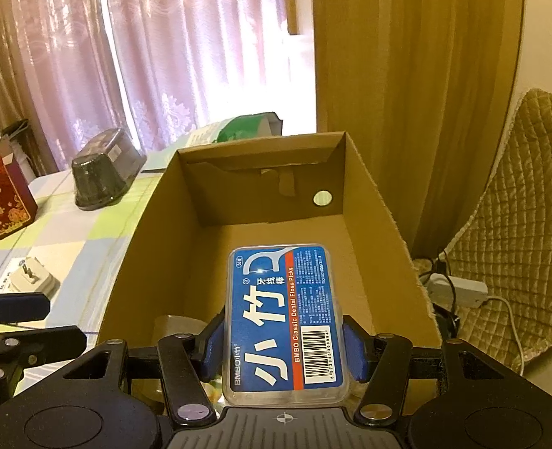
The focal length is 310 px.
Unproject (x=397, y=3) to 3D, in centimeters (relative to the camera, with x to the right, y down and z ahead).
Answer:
(22.9, -43.6, 46.4)

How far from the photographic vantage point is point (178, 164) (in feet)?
1.205

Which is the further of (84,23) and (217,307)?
(84,23)

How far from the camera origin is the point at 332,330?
0.120 metres

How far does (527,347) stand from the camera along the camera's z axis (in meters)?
0.436

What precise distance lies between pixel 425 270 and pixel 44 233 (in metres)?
0.843

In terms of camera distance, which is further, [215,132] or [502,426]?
[215,132]

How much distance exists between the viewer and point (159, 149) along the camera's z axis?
152.1 cm

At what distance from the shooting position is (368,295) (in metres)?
0.320

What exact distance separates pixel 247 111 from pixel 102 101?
751 millimetres

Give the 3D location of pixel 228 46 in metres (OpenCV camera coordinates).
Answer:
(-0.214, -0.802, 1.229)

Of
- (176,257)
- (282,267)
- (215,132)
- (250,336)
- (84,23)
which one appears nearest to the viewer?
(250,336)

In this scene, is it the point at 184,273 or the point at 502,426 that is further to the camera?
the point at 184,273

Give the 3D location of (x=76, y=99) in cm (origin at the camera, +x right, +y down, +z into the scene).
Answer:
(-103.3, -66.8, 128.4)

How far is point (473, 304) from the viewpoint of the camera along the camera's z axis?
626 mm

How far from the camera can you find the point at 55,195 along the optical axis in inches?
23.18

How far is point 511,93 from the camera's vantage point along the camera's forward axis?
560 mm

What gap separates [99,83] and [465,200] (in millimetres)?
1624

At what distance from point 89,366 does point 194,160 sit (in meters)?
0.329

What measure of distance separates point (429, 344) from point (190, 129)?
1.522 meters

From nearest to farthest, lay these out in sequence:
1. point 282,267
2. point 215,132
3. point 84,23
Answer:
point 282,267 → point 215,132 → point 84,23

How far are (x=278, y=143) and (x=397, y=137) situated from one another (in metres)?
0.421

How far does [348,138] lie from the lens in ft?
1.127
